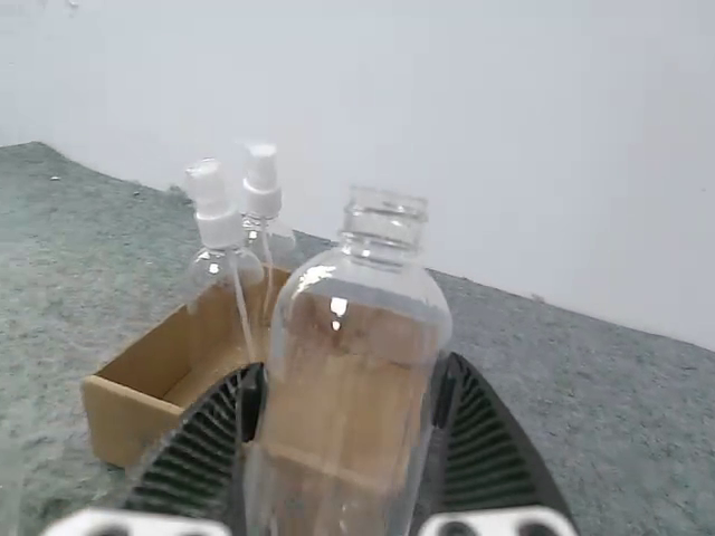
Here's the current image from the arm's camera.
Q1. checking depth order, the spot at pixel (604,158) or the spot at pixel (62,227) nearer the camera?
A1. The spot at pixel (604,158)

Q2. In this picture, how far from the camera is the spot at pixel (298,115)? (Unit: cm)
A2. About 49.6 centimeters

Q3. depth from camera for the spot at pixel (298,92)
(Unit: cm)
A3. About 48.6 centimeters

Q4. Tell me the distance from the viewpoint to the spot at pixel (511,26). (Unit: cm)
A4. About 39.7 centimeters

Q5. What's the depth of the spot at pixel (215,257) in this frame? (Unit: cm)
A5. About 27.2 centimeters

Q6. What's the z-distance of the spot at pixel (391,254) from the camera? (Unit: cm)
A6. About 12.3 centimeters

